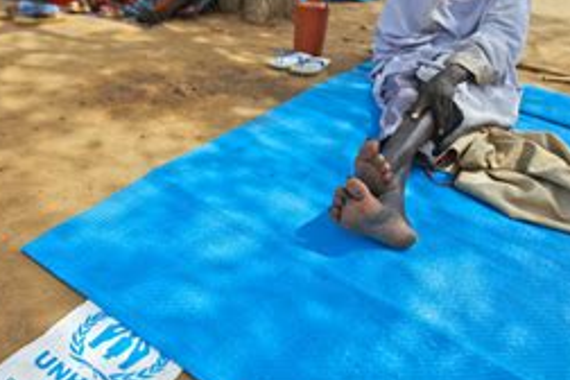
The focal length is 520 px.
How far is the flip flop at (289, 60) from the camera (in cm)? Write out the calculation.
Endpoints: (267, 61), (317, 63)
Physical size ~ 34.5 cm
Size in the image = sqrt((317 - 267)**2 + (63 - 61)**2) = 50 px
Depth = focal length * physical size / size in the image = 520 * 34.5 / 50 = 358.8 cm
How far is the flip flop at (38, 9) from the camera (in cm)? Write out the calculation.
Endpoints: (16, 6), (59, 11)
Physical size ~ 34.1 cm
Size in the image = sqrt((59 - 16)**2 + (11 - 6)**2) = 43 px
Depth = focal length * physical size / size in the image = 520 * 34.1 / 43 = 412.4 cm
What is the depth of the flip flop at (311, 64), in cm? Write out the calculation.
Endpoints: (292, 64), (327, 68)
Physical size ~ 23.5 cm
Size in the image = sqrt((327 - 292)**2 + (68 - 64)**2) = 35 px
Depth = focal length * physical size / size in the image = 520 * 23.5 / 35 = 349.1 cm
